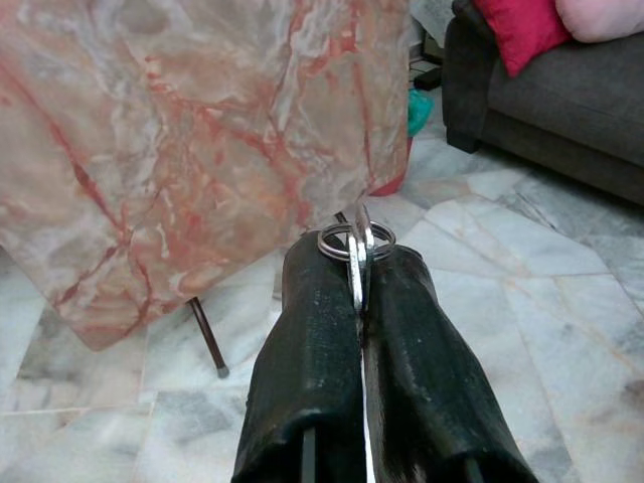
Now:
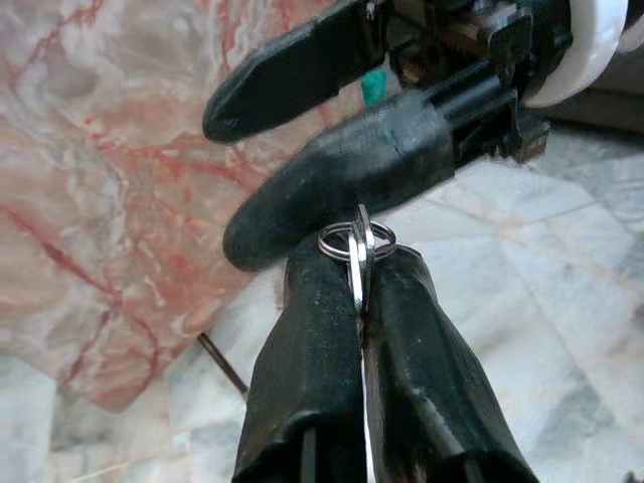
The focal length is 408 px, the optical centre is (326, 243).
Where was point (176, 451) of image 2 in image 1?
[139, 408]
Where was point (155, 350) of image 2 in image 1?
[147, 300]
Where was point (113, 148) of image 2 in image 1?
[163, 92]
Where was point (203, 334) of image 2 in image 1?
[196, 300]
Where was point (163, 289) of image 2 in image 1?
[171, 241]
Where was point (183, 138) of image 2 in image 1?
[230, 102]
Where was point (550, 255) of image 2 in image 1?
[553, 311]
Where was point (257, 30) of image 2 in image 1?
[325, 21]
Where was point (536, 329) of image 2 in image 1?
[523, 379]
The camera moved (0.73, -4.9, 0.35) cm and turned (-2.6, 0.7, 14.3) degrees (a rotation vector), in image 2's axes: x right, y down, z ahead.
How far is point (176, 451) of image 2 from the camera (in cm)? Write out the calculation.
Match in image 1: (139, 408)
Lens distortion: small
With the camera's turn undone = (139, 408) rotated by (2.6, -0.7, -14.3) degrees = (180, 429)
Parallax in y = 429 - 451 = -22 px
Pixels from centre = 429 - 243 = 186 px
Depth = (focal length * move down - pixels from centre * move ahead) / parallax = (408 * (-4.9) - 186 * 0.35) / (-22) = (-1999.2 - 65.1) / (-22) = -2064.3 / (-22) = 93.8 cm
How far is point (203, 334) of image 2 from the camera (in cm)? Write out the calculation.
Match in image 1: (196, 300)
Lens distortion: small
With the camera's turn undone = (196, 300) rotated by (2.6, -0.7, -14.3) degrees = (207, 312)
Parallax in y = 312 - 334 = -22 px
Pixels from centre = 312 - 243 = 69 px
Depth = (focal length * move down - pixels from centre * move ahead) / parallax = (408 * (-4.9) - 69 * 0.35) / (-22) = (-1999.2 - 24.15) / (-22) = -2023.35 / (-22) = 92.0 cm
